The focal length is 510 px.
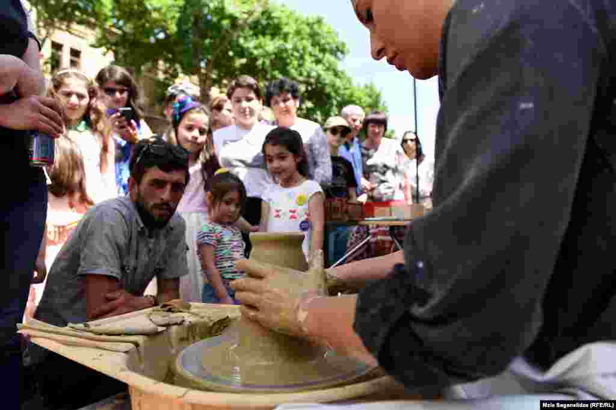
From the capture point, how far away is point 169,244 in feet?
8.99

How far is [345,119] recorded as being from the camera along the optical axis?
626cm

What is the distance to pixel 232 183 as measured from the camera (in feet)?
12.1

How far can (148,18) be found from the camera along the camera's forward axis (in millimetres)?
14352

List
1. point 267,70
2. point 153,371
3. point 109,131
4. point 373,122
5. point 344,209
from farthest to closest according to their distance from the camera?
point 267,70 > point 373,122 > point 344,209 > point 109,131 > point 153,371

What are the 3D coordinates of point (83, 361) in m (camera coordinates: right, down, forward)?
(-0.53, 0.37, 1.22)

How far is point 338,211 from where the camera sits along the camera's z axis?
4.62m

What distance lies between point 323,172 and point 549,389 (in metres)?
3.71

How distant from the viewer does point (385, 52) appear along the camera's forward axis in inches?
47.8

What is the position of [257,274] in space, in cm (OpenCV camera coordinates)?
(-12, 16, 120)

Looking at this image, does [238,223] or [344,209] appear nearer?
[238,223]

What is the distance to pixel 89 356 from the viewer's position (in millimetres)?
1237

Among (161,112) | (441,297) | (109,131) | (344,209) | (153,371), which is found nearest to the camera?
(441,297)

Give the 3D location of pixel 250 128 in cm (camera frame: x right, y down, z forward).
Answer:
(-49, -65, 437)

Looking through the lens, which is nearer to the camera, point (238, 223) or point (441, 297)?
point (441, 297)

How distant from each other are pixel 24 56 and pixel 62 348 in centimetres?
121

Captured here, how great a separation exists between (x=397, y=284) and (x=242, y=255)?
282 centimetres

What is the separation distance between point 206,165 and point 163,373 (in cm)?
279

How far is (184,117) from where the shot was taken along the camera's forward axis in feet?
13.9

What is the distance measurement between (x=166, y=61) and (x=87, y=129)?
42.3 feet

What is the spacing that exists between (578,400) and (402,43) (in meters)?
0.74

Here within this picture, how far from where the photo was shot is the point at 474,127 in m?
0.75

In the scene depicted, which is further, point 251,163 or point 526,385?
point 251,163
